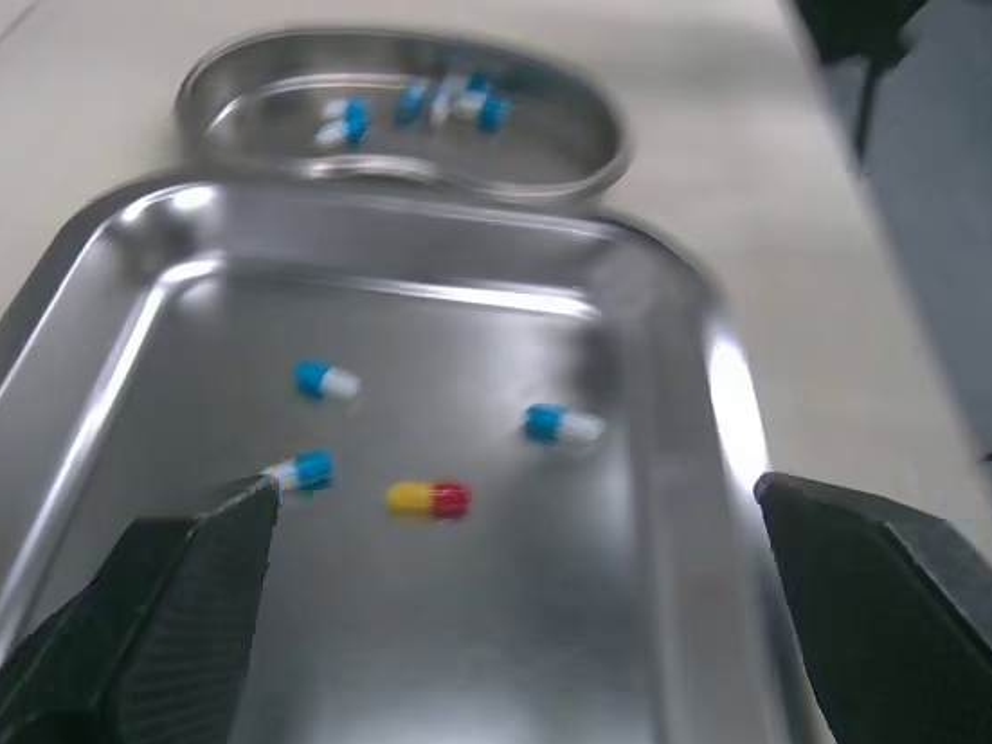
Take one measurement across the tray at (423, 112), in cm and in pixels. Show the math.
Physical size ≈ 17.8 cm
Edge pixels: (184, 84), (626, 137)
Size in the image = sqrt((626 - 184)^2 + (137 - 84)^2) = 445 px
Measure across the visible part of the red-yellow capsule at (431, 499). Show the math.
Physical size ≈ 2.3 cm
Edge pixels: (386, 499), (470, 499)
Size in the image = 470 - 386 = 84 px
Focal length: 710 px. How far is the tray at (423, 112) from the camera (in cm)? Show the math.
Depth = focal length * physical size / size in the image = 710 * 17.8 / 445 = 28.4 cm
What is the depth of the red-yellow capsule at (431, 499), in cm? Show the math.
Depth = focal length * physical size / size in the image = 710 * 2.3 / 84 = 19.4 cm
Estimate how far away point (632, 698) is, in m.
0.168
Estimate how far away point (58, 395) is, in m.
0.198
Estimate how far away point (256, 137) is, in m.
0.284
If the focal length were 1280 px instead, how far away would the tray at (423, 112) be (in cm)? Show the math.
Depth = focal length * physical size / size in the image = 1280 * 17.8 / 445 = 51.2 cm
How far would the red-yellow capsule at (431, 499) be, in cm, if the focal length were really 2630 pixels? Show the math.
Depth = focal length * physical size / size in the image = 2630 * 2.3 / 84 = 72.0 cm
